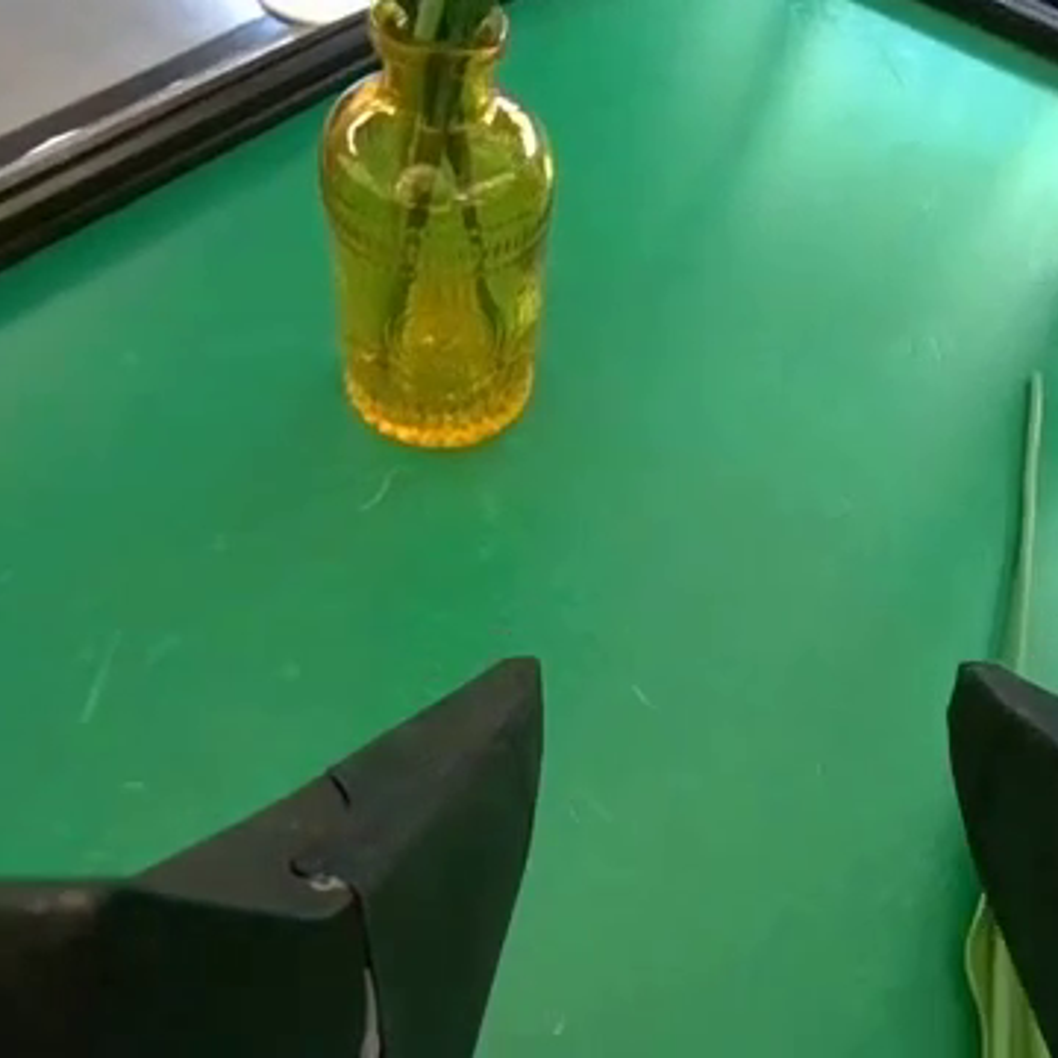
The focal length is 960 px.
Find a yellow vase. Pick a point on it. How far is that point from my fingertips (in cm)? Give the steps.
Where the fingertips would meet: at (724, 709), depth ≈ 11.0 cm
Yellow vase: at (442, 265), depth ≈ 26.2 cm
Ahead = object depth - fingertip depth = 26.2 - 11.0 = 15.2 cm
Right of the fingertips ≈ -6.4 cm
Down from the fingertips ≈ -9.5 cm
Total distance = √(ahead² + right² + down²) = √(15.2² + (-6.4)² + (-9.5)²) = 19.0 cm
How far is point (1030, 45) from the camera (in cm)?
56.7
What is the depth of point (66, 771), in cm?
24.1
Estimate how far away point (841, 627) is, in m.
0.305
